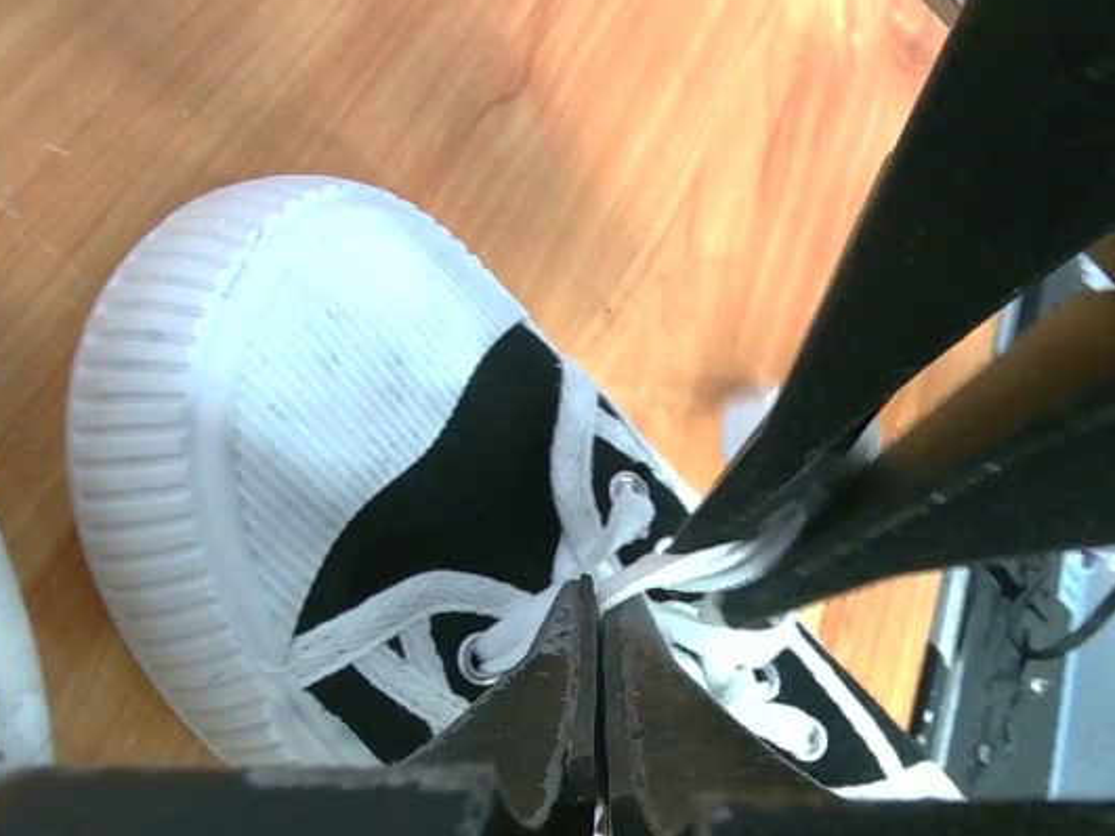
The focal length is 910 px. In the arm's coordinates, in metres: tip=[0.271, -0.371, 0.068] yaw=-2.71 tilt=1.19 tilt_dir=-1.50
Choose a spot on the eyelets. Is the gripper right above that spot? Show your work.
Eyelets: at (477, 658)
Going straight down, the gripper lands at: (414, 610)
Error right in the picture: about -0.011 m (as if seen from straight overhead; perspective puts the point's pixel right of the landing spot)
Error up in the picture: about -0.009 m
Picture right, in the arm's axes = (cos(yaw), sin(yaw)) = (cos(-2.71), sin(-2.71)) = (-0.908, -0.418)
Picture up, in the arm's axes = (-sin(yaw), cos(yaw)) = (0.418, -0.908)
Move = error right * picture right + error up * picture up = -0.011 * (-0.908, -0.418) + (-0.009) * (0.418, -0.908) = (0.006, 0.013) m
New position = tip + move = (0.271, -0.371) + (0.006, 0.013) = (0.277, -0.358) m
Distance to move = sqrt(0.006^2 + 0.013^2) = 0.014 m
Lined up (within 0.02 m)? 0.014 < 0.02, so yes
